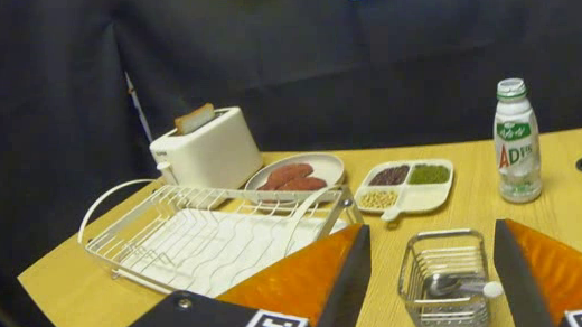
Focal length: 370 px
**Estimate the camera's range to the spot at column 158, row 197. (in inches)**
Somewhere near 26.7 in.

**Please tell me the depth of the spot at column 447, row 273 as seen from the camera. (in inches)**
Depth: 13.3 in.

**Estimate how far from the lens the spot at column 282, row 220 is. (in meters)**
Roughly 0.594 m from the viewpoint.

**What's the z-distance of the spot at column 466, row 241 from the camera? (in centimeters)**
30.9 cm, roughly.

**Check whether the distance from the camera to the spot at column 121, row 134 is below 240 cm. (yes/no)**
yes

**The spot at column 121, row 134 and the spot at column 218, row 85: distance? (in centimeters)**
roughly 41.7 cm

